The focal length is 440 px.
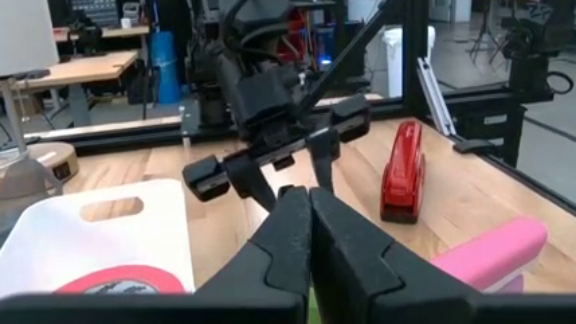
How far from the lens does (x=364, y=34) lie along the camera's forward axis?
0.732 metres

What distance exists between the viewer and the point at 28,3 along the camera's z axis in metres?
0.538

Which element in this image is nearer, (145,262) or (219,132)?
(145,262)

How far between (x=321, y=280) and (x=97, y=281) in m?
0.330

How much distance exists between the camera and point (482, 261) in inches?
11.34

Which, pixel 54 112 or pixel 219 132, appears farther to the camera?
pixel 54 112

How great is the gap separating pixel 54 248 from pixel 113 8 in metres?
4.160

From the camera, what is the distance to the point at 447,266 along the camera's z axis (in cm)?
28.8

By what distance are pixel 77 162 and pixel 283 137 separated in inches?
16.58

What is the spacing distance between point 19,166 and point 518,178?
59.8cm

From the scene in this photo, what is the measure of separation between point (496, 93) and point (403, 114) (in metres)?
0.186

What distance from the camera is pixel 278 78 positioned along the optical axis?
359 mm

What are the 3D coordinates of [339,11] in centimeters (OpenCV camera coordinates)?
(41.6, -124.1, 352.9)

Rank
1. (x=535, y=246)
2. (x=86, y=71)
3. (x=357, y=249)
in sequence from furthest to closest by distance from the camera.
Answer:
(x=86, y=71) → (x=535, y=246) → (x=357, y=249)

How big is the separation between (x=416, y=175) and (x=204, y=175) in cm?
23.6

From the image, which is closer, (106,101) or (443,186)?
(443,186)

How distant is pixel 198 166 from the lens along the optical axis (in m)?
0.391

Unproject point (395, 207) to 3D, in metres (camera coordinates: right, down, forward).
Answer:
(0.112, 0.047, 0.467)

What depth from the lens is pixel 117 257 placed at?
1.364 ft

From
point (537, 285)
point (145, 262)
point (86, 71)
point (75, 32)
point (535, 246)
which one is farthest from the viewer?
point (75, 32)

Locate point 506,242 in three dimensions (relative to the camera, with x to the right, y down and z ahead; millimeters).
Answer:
(145, 53, 298)

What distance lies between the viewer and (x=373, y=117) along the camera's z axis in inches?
31.22

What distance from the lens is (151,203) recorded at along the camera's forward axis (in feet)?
1.382
